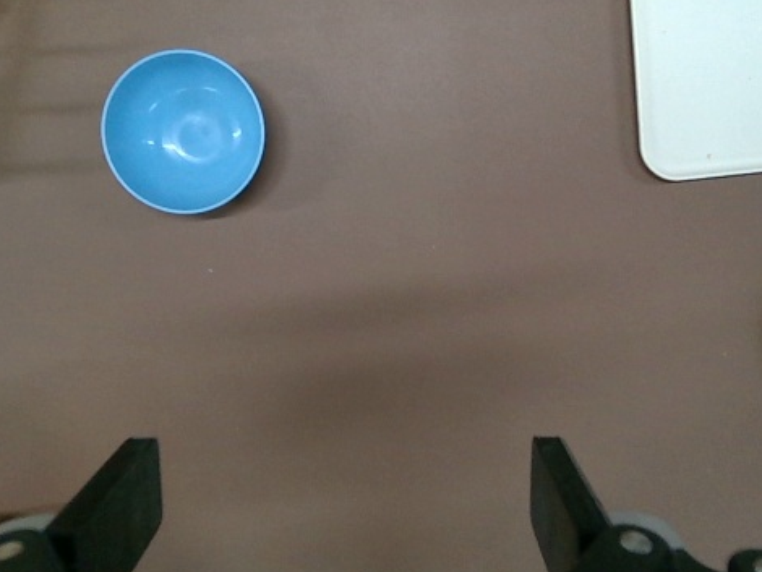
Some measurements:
[request] If the image were rotated by four quarter turns, would the empty blue bowl at (184, 132) sit on the right or left?
Options: right | left
[reply] left
[request] Would the empty blue bowl at (184, 132) mostly fit inside a crop of the image's left half?
Options: no | yes
[reply] yes
